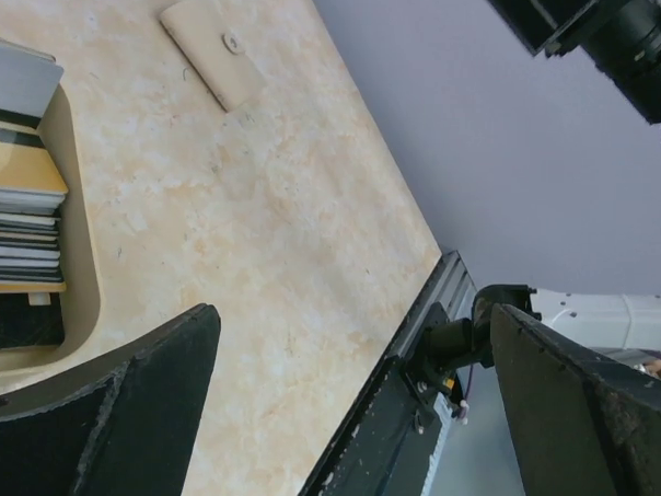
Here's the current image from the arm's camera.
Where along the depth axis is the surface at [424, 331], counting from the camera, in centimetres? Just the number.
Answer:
64.7
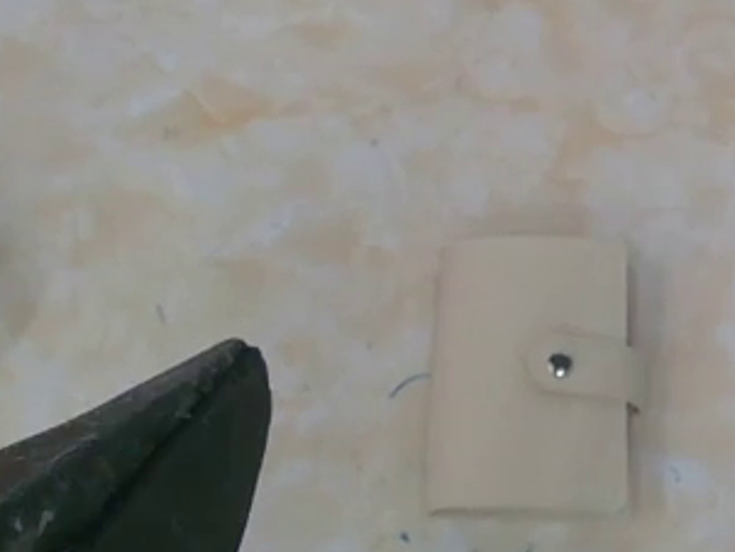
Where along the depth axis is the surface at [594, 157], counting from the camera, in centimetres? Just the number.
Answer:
44.9
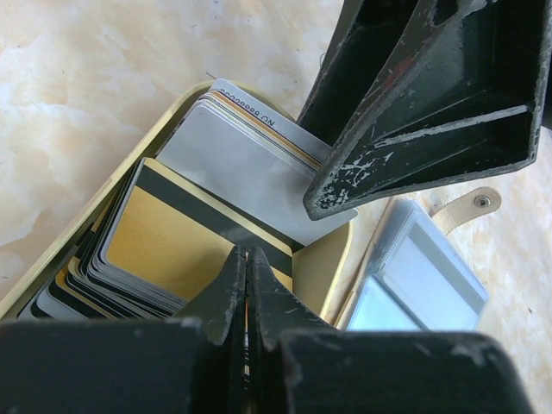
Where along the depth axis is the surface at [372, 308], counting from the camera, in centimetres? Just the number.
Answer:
22.9
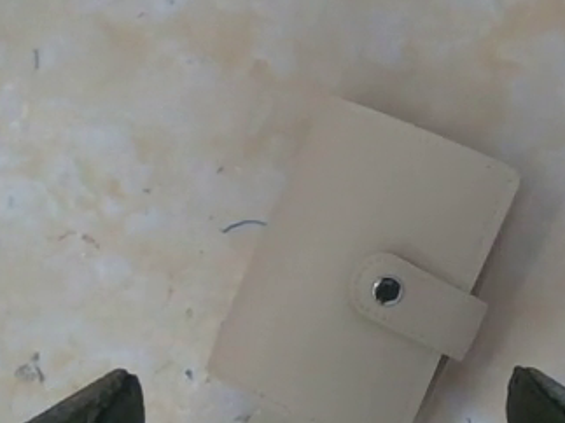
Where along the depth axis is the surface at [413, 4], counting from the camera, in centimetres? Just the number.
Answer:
27.9
